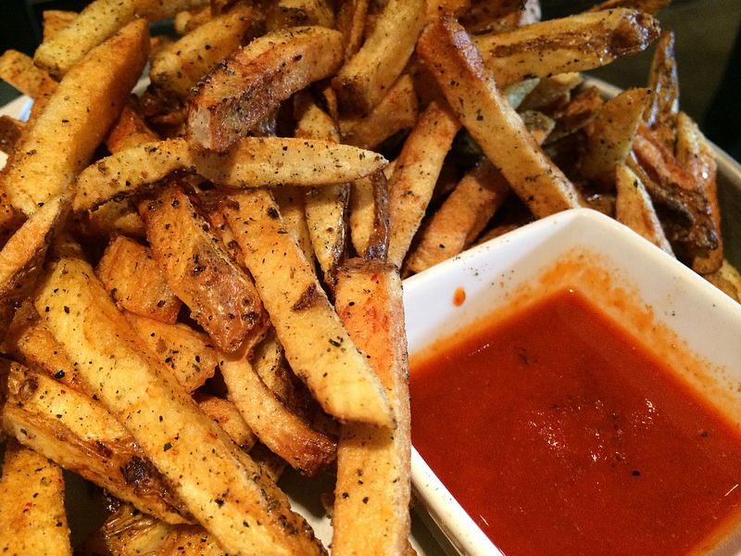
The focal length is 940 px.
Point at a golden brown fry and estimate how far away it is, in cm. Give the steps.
Pixel: (304, 315)
Endpoints: (235, 195), (369, 423)
Size in pixels = sqrt((369 - 235)^2 + (423 - 195)^2) = 264 px
Physical size: about 6.2 cm
Depth = focal length * physical size / size in pixels = 940 * 6.2 / 264 = 22.1 cm
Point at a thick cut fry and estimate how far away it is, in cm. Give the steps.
Pixel: (226, 165)
Endpoints: (79, 179), (382, 157)
Size in pixels = sqrt((382 - 79)^2 + (179 - 157)^2) = 304 px
Physical size: about 7.7 cm
Depth = focal length * physical size / size in pixels = 940 * 7.7 / 304 = 23.8 cm
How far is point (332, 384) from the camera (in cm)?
21.0
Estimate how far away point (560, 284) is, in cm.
30.3
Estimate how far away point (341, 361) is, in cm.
21.3
